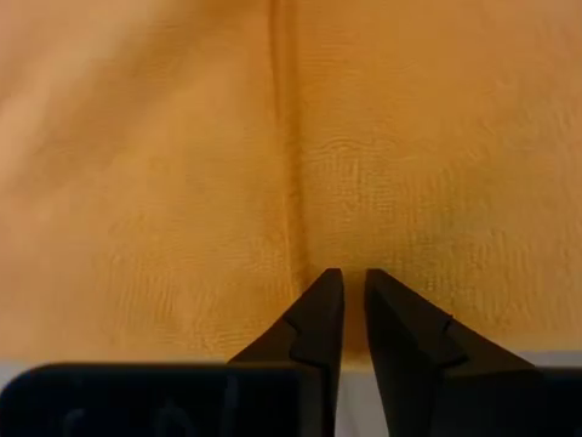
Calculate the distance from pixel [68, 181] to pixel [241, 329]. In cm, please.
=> Roughly 7.9 centimetres.
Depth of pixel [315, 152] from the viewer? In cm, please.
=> 12.0 centimetres from the camera.
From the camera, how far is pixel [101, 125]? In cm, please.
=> Pixel [101, 125] sits about 13.7 centimetres away.
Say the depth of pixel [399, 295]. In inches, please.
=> Roughly 3.3 inches.
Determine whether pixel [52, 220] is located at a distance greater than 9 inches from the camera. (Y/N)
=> N
